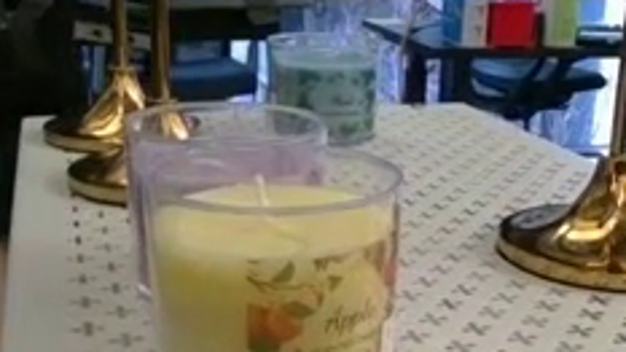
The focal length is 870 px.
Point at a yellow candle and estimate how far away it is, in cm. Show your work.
Pixel: (272, 278)
Edges: (157, 298), (390, 298)
Size in the image = 390 - 157 = 233 px
True size ≈ 4.5 cm
Distance = focal length · true size / size in the image = 870 · 4.5 / 233 = 16.8 cm
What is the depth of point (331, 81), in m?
0.375
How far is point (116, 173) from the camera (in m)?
0.320
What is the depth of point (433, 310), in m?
0.221
